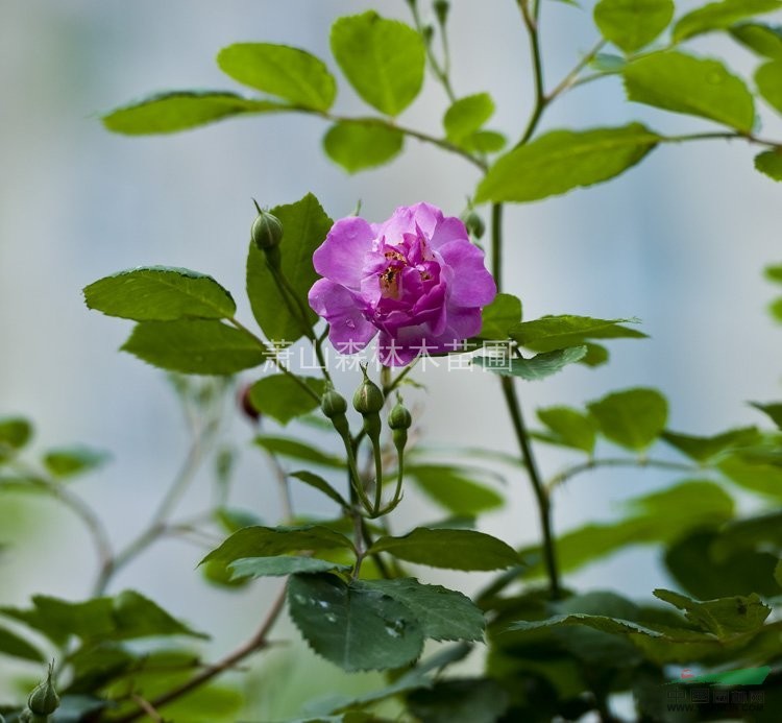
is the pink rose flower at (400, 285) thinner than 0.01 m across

No.

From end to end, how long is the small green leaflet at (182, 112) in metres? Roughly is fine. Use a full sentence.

Taking its longest dimension, the small green leaflet at (182, 112) measures about 0.05 m.

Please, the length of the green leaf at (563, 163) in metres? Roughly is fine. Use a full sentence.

Based on the photo, the length of the green leaf at (563, 163) is estimated at 0.04 m.

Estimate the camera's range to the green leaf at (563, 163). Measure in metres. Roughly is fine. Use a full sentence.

In camera coordinates, the green leaf at (563, 163) has a depth of 0.33 m.

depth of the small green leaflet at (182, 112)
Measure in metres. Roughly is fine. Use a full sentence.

The distance between the lens and the small green leaflet at (182, 112) is 0.36 m.

